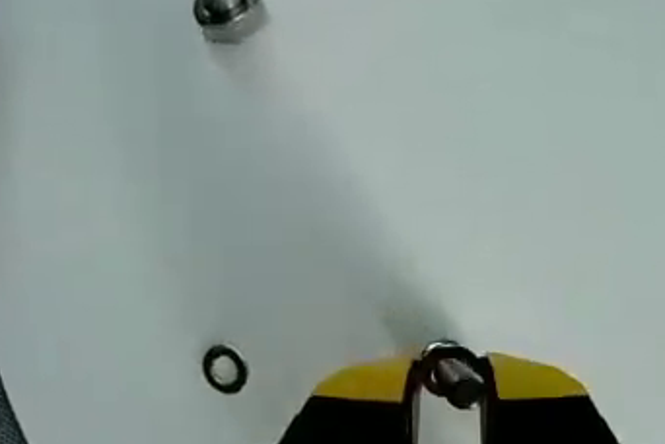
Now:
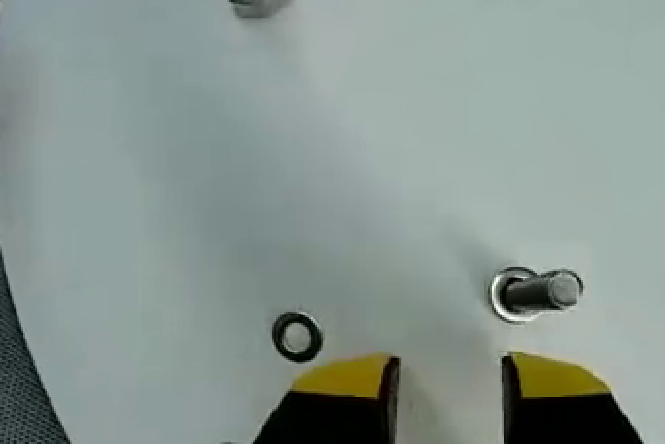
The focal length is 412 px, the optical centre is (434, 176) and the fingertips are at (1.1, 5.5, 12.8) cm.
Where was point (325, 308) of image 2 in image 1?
[257, 340]
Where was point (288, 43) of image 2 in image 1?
[256, 71]
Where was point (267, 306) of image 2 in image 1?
[203, 338]
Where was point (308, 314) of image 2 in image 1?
[234, 348]
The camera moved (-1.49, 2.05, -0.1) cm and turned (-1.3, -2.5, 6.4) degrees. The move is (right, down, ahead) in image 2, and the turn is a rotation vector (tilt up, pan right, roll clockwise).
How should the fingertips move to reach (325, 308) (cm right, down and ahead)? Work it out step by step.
Match in image 1: (257, 340)
Lens distortion: too large to triangulate
Estimated depth ≈ 14.4 cm
Right of the camera ≈ -4.0 cm
Down from the camera ≈ 4.9 cm
Offset = (right, down, depth) − fingertips = (-4.0, 4.9, 14.4) − (1.1, 5.5, 12.8) = (-5.1, -0.6, 1.6) cm
Would closing now pinch that exact spot? no
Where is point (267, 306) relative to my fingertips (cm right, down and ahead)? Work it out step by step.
Match in image 1: (203, 338)
Lens distortion: too large to triangulate
Estimated depth ≈ 14.3 cm
Right of the camera ≈ -6.4 cm
Down from the camera ≈ 5.0 cm
Offset = (right, down, depth) − fingertips = (-6.4, 5.0, 14.3) − (1.1, 5.5, 12.8) = (-7.5, -0.5, 1.5) cm
Would closing now pinch that exact spot? no
